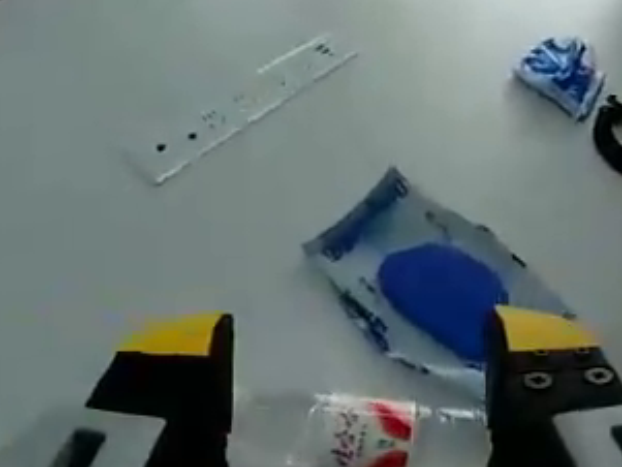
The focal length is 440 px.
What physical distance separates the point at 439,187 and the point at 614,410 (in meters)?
0.33

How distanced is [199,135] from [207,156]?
0.03 metres

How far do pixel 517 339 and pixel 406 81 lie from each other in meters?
0.42

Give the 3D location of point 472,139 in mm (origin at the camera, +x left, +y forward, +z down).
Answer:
(-164, 415, -92)

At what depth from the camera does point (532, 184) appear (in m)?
0.38

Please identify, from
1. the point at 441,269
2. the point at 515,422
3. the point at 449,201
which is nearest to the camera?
the point at 515,422

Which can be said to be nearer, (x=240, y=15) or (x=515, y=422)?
(x=515, y=422)

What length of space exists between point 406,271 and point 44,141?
1.267ft

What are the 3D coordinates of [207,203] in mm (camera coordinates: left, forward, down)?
(89, 371, -23)

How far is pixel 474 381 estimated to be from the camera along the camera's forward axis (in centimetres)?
27.8

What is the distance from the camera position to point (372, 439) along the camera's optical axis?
0.729 ft

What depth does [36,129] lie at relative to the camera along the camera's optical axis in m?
0.41

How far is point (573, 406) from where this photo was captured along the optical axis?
7.4 centimetres

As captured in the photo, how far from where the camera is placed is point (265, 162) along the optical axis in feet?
1.30

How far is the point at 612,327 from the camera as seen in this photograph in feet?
0.99

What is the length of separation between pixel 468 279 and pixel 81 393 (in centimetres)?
30.4

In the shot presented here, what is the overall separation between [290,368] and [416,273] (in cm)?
11.7

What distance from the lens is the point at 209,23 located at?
20.49 inches

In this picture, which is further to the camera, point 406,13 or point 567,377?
point 406,13

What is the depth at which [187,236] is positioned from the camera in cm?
35.2

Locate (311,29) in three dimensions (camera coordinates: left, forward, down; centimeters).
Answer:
(0.3, 51.7, -26.0)

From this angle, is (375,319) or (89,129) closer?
(375,319)

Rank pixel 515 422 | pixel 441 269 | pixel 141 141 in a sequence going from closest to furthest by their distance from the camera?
pixel 515 422, pixel 441 269, pixel 141 141
